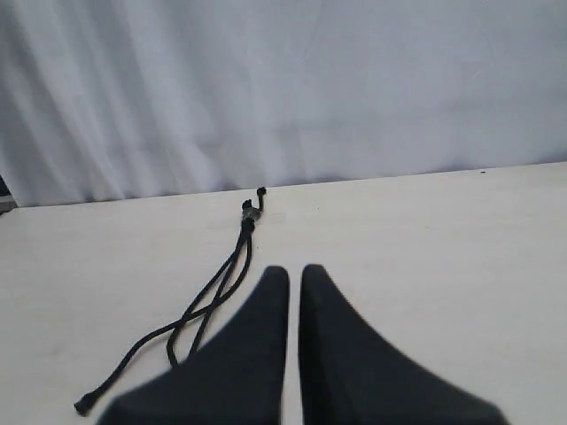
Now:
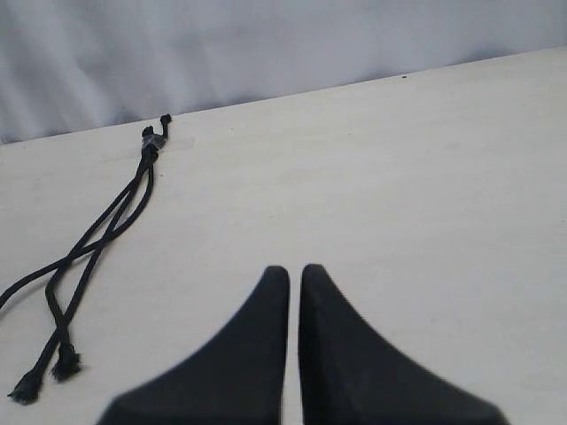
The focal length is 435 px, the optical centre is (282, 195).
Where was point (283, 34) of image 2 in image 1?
[371, 129]
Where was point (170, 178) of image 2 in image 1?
[265, 251]
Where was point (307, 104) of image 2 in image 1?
[388, 189]
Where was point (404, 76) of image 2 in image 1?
[482, 171]
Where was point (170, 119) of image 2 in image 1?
[265, 192]
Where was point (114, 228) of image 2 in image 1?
[220, 296]
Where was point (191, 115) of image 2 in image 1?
[283, 189]
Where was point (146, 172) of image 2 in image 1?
[245, 243]
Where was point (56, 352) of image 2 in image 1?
hidden
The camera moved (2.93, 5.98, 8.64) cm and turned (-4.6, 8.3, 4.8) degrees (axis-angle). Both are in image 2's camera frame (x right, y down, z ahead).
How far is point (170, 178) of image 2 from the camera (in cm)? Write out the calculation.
Match in image 1: (265, 251)
Lens distortion: small
Corrected for the turn = (265, 251) rotated by (4.6, -8.3, -4.8) degrees = (205, 220)
Parallax in y = 220 - 178 = 42 px
Pixels from centre = 220 - 195 = 25 px
Depth = (focal length * move down - pixels from centre * move ahead) / parallax = (435 * 5.98 - 25 * 8.64) / 42 = (2601.3 - 216) / 42 = 2385.3 / 42 = 56.8 cm
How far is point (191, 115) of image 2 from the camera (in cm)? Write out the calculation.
Match in image 1: (283, 189)
Lens distortion: small
Corrected for the turn = (283, 189) rotated by (4.6, -8.3, -4.8) degrees = (217, 156)
Parallax in y = 156 - 115 = 41 px
Pixels from centre = 156 - 195 = -39 px
Depth = (focal length * move down - pixels from centre * move ahead) / parallax = (435 * 5.98 - (-39) * 8.64) / 41 = (2601.3 - (-336.96)) / 41 = 2938.26 / 41 = 71.7 cm
